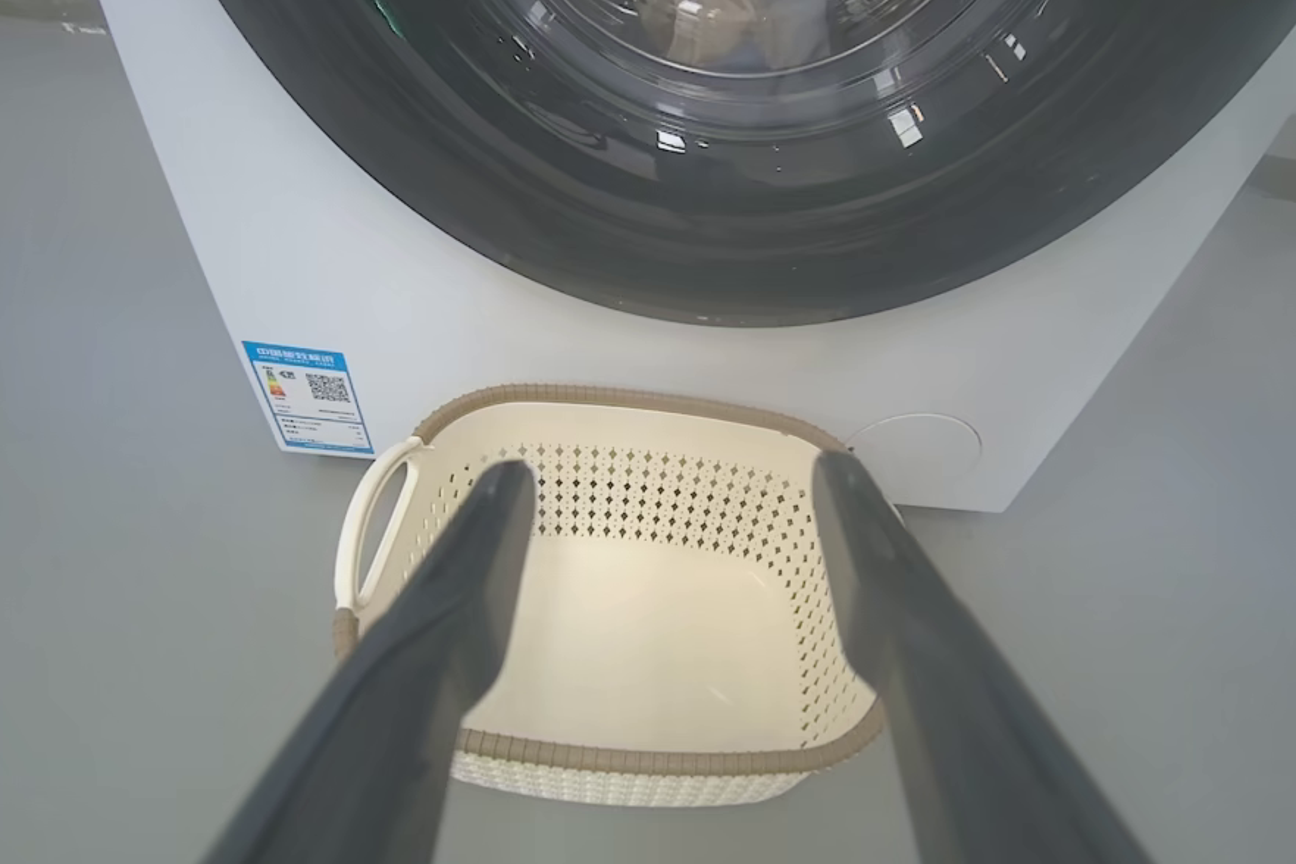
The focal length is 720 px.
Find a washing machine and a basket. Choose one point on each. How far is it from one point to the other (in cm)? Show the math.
Washing machine: at (756, 119), depth ≈ 35.8 cm
Basket: at (676, 697), depth ≈ 44.8 cm
Offset in the image plane ≈ 33.4 cm
Depth offset = 44.8 - 35.8 = 9.0 cm
Straight-line distance = sqrt(offset in the image plane^2 + depth offset^2) = sqrt(33.4^2 + 9.0^2) = 34.6 cm
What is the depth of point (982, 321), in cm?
42.3
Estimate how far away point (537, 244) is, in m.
0.353
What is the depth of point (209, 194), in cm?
37.7
